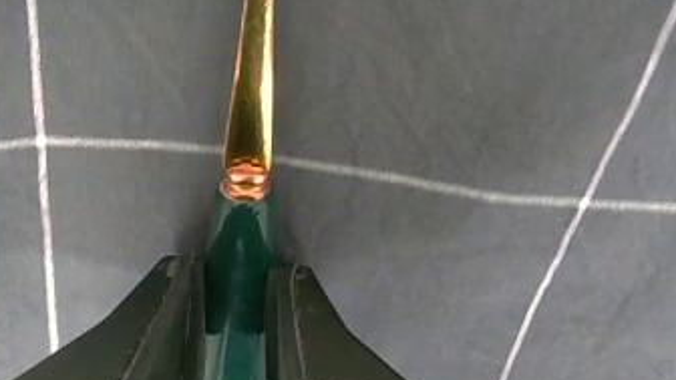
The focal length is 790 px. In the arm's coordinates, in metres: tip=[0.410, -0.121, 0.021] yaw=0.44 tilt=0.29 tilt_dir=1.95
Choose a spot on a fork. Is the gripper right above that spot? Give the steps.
Fork: at (260, 3)
Going straight down, the gripper lands at: (231, 278)
Error right in the image ≈ 0.005 m
Error up in the image ≈ 0.055 m
Image right, in the arm's axes = (cos(yaw), sin(yaw)) = (cos(0.44), sin(0.44)) = (0.905, 0.426)
Image up, in the arm's axes = (-sin(yaw), cos(yaw)) = (-0.426, 0.905)
Move = error right × image right + error up × image up = 0.005 × (0.905, 0.426) + 0.055 × (-0.426, 0.905) = (-0.019, 0.052) m
Target = tip + move = (0.410, -0.121) + (-0.019, 0.052) = (0.391, -0.069) m
Length of the move = √((-0.019)² + 0.052²) = 0.055 m
Lined up (within 0.02 m)? 0.055 ≥ 0.02, so no
